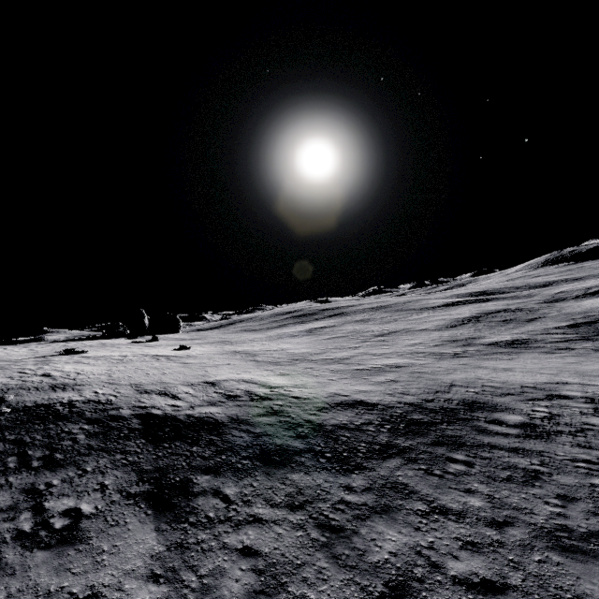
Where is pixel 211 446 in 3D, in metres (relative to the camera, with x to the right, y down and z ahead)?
(-3.92, 6.54, 13.28)

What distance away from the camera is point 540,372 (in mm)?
18531

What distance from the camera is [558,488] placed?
29.9ft

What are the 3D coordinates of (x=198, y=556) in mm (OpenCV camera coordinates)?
(-2703, 6903, 8047)

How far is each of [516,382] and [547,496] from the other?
396 inches

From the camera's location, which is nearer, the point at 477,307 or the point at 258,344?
the point at 258,344

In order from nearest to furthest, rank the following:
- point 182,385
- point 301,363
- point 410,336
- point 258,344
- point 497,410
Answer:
point 497,410
point 182,385
point 301,363
point 410,336
point 258,344

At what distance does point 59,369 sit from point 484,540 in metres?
28.4

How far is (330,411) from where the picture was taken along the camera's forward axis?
16297 millimetres

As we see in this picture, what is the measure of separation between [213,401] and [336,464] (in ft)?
30.9

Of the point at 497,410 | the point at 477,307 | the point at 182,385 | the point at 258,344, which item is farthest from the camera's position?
the point at 477,307

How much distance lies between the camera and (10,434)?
13.8 metres

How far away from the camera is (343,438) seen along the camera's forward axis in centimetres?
1340

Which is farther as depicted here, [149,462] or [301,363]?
[301,363]

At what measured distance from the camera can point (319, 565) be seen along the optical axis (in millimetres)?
7570

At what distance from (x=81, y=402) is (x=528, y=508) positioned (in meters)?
21.0

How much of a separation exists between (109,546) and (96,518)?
1.38 metres

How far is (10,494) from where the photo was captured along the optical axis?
10.2 metres

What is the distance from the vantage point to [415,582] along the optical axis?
6.91 meters

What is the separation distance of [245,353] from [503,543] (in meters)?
31.0

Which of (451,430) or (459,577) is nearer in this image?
(459,577)

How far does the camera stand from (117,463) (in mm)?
12094

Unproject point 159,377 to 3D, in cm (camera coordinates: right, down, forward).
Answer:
(-1060, 592, 2269)
